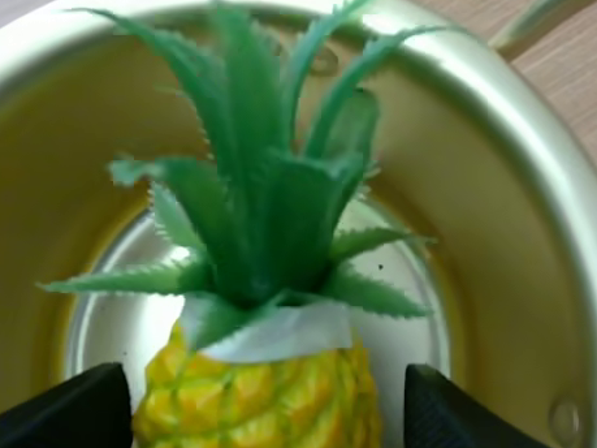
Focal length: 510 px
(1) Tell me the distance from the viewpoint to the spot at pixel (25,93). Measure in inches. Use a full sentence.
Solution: The spot at pixel (25,93) appears at a camera distance of 4.7in.
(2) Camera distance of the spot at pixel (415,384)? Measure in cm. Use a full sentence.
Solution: Seen from the camera, the spot at pixel (415,384) lies at a depth of 10.5cm.
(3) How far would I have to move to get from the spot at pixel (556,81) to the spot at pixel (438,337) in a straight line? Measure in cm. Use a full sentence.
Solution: Measured point to point, the spot at pixel (556,81) and the spot at pixel (438,337) are 10.4cm apart.
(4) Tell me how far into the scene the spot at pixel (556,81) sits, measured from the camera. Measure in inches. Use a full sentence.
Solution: Seen from the camera, the spot at pixel (556,81) lies at a depth of 7.1in.
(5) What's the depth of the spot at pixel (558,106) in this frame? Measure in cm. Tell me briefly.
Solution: The depth of the spot at pixel (558,106) is 17.8cm.
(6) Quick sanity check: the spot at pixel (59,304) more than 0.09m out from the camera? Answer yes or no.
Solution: Yes.
